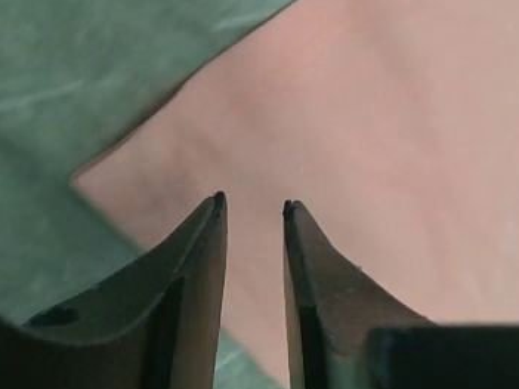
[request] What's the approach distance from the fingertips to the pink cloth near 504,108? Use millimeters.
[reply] 121 millimeters
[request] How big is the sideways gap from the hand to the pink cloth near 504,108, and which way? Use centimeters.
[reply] 12.0 centimeters right
